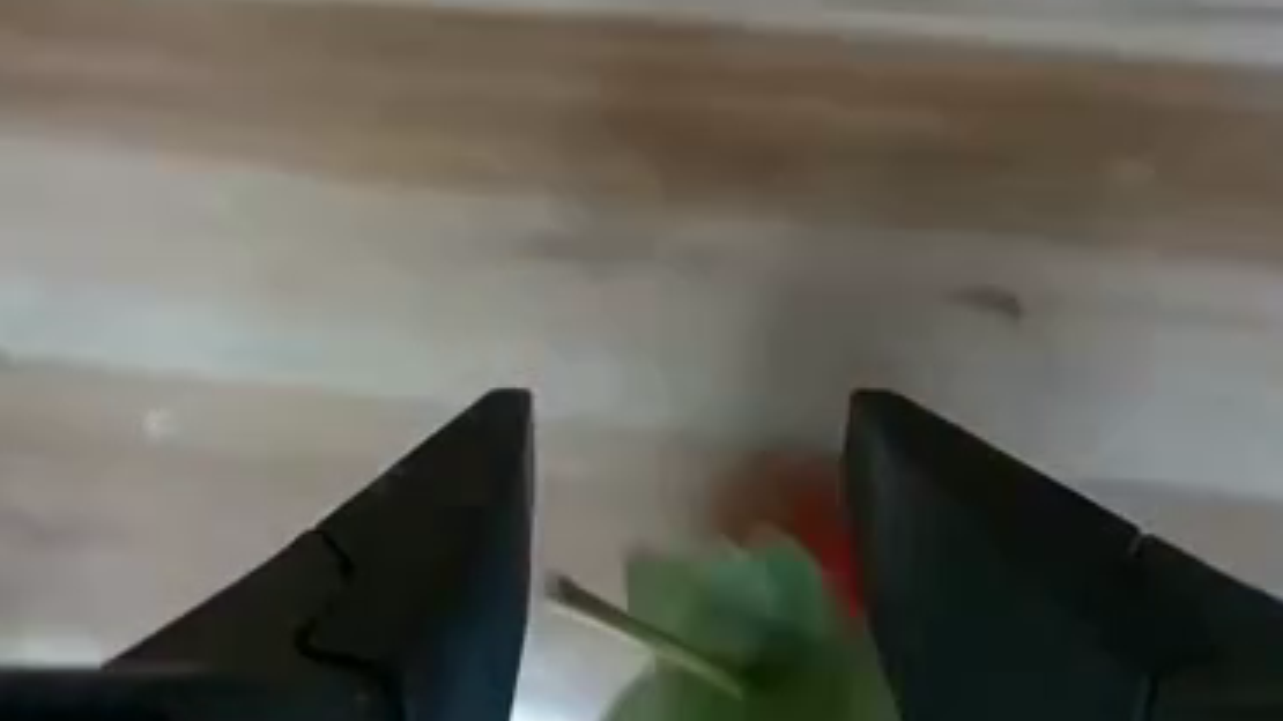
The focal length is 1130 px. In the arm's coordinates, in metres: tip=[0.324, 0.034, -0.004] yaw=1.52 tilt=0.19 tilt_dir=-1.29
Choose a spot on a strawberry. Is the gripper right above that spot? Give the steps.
Strawberry: at (747, 663)
Where the gripper would land: (722, 399)
Error right in the picture ≈ 0.004 m
Error up in the picture ≈ -0.027 m
Picture right, in the arm's axes = (cos(yaw), sin(yaw)) = (cos(1.52), sin(1.52)) = (0.051, 0.999)
Picture up, in the arm's axes = (-sin(yaw), cos(yaw)) = (-0.999, 0.051)
Move = error right · picture right + error up · picture up = 0.004 · (0.051, 0.999) + (-0.027) · (-0.999, 0.051) = (0.027, 0.003) m
Goal = tip + move = (0.324, 0.034) + (0.027, 0.003) = (0.351, 0.037) m
Distance to move = √(0.027² + 0.003²) = 0.027 m
Lined up (within 0.02 m)? 0.027 ≥ 0.02, so no
